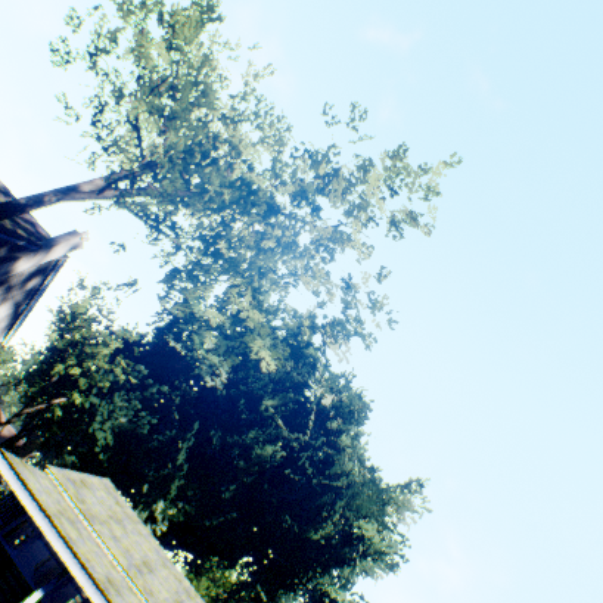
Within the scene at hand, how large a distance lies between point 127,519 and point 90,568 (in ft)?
28.5

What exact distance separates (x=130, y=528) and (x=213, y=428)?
27425 millimetres

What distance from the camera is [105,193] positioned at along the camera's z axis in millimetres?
17480

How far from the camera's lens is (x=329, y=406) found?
50132 mm

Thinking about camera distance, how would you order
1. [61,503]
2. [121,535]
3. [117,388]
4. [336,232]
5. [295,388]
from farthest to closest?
[295,388]
[117,388]
[121,535]
[61,503]
[336,232]

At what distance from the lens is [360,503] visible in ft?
156

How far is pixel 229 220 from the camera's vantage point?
976 inches

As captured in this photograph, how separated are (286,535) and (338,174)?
43.4 meters

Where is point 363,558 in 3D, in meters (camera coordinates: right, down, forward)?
(6.06, 24.48, 44.91)

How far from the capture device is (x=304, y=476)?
48.0 m

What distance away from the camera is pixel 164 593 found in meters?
20.3

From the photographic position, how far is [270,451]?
46071 mm

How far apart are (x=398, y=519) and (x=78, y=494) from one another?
38.3 m

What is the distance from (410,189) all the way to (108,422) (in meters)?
36.3

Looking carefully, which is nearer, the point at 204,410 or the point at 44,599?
the point at 44,599

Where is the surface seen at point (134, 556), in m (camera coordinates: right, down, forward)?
(-6.93, 10.77, 20.71)

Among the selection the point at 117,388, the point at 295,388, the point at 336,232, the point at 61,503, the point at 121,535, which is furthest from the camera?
the point at 295,388

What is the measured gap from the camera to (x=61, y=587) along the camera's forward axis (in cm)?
1816

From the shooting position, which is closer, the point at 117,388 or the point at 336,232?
the point at 336,232

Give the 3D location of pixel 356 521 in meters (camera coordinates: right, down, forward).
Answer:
(5.60, 21.91, 46.96)

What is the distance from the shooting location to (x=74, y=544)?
16.0 meters

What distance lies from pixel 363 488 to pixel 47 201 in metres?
41.0

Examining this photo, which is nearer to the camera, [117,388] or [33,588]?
[33,588]
